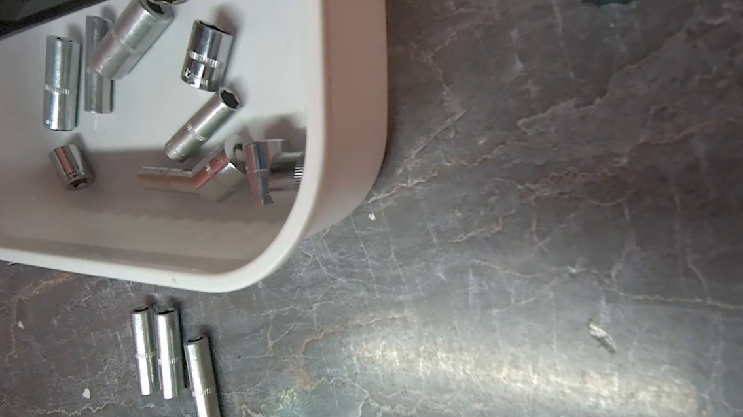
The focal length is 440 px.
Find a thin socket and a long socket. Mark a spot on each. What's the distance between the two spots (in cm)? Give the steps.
Thin socket: pixel (203, 388), depth ≈ 23.8 cm
Long socket: pixel (169, 317), depth ≈ 24.5 cm
Gap in the image plane ≈ 4.1 cm
Depth gap = 24.5 - 23.8 = 0.7 cm
Straight-line distance = sqrt(gap in the image plane^2 + depth gap^2) = sqrt(4.1^2 + 0.7^2) = 4.2 cm
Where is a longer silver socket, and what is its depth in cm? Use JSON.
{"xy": [59, 108], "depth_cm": 25.5}
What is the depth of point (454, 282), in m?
0.179
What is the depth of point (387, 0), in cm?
17.5
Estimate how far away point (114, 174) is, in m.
0.257
